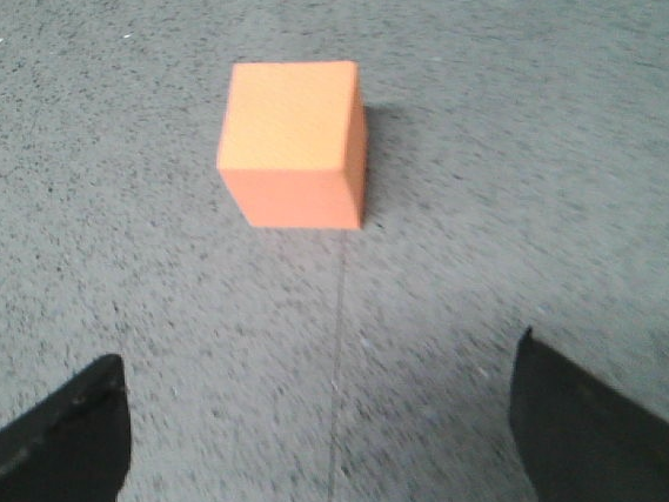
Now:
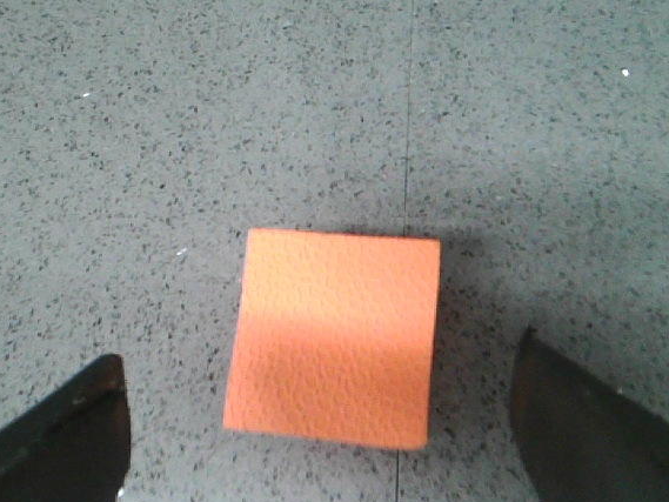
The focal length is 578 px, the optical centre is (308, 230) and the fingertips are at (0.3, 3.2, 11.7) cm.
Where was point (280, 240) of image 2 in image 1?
[253, 72]
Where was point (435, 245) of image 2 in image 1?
[353, 64]
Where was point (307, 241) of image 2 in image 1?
[270, 71]
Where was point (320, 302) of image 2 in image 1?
[275, 118]
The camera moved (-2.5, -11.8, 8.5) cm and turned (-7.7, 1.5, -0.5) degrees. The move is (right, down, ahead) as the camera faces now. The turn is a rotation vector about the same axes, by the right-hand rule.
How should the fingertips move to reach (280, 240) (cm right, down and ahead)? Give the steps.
Match in image 1: (253, 72)
Lens distortion: small
Without the rotation = (253, 72) rotated by (7.7, -1.5, 0.5) degrees = (236, -16)
Disparity in y = -16 - 240 = -256 px
Pixels from centre = -16 - 230 = -246 px
Depth = (focal length · move down - pixels from centre · move ahead) / disparity = (578 · (-11.8) - (-246) · 8.5) / (-256) = (-6820.4 - (-2091)) / (-256) = -4729.4 / (-256) = 18.5 cm
Right of the camera = (x - centre x) · depth / focal length = (280 - 308) · 18.5 / 578 = -0.9 cm
Down from the camera = (y - centre y) · depth / focal length = (240 - 230) · 18.5 / 578 = 0.3 cm
From the fingertips = (right, down, depth) - fingertips = (-0.9, 0.3, 18.5) - (0.3, 3.2, 11.7) = (-1.2, -2.9, 6.8) cm
Would the fingertips close on that exact spot? no
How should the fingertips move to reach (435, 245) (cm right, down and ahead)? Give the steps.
Match in image 1: (353, 64)
Lens distortion: small
Without the rotation = (353, 64) rotated by (7.7, -1.5, 0.5) degrees = (342, -23)
Disparity in y = -23 - 245 = -268 px
Pixels from centre = -23 - 230 = -253 px
Depth = (focal length · move down - pixels from centre · move ahead) / disparity = (578 · (-11.8) - (-253) · 8.5) / (-268) = (-6820.4 - (-2150.5)) / (-268) = -4669.9 / (-268) = 17.4 cm
Right of the camera = (x - centre x) · depth / focal length = (435 - 308) · 17.4 / 578 = 3.8 cm
Down from the camera = (y - centre y) · depth / focal length = (245 - 230) · 17.4 / 578 = 0.5 cm
From the fingertips = (right, down, depth) - fingertips = (3.8, 0.5, 17.4) - (0.3, 3.2, 11.7) = (3.5, -2.7, 5.7) cm
Would the fingertips close on that exact spot? no
